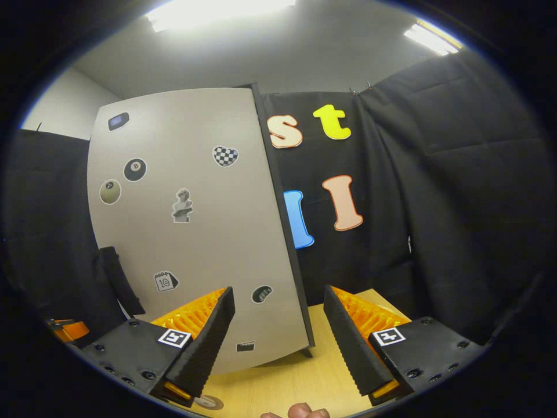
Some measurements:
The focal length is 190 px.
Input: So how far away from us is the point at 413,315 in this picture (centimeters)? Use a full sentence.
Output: The distance from the camera to the point at 413,315 is 72 cm.
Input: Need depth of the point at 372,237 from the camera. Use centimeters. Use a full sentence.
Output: The point at 372,237 appears at a camera distance of 92 cm.
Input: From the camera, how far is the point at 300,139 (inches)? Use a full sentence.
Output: The camera is separated from the point at 300,139 by 37 in.
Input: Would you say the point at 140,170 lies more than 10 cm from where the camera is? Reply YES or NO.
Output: YES
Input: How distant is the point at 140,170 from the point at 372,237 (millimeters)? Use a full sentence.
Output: The real-world distance between the point at 372,237 and the point at 140,170 is approximately 1036 mm.
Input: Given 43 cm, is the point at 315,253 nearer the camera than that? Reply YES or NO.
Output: NO
